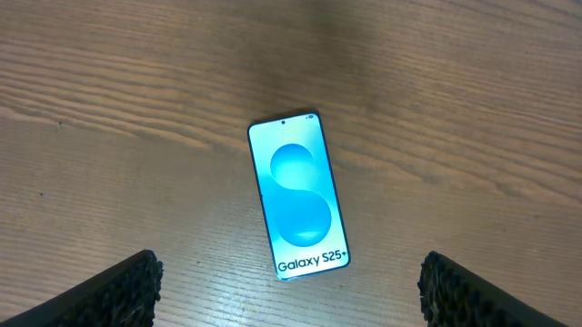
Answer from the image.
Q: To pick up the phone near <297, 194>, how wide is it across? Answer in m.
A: around 0.074 m
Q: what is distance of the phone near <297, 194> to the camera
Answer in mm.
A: around 292 mm
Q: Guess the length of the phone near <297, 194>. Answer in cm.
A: around 15.6 cm
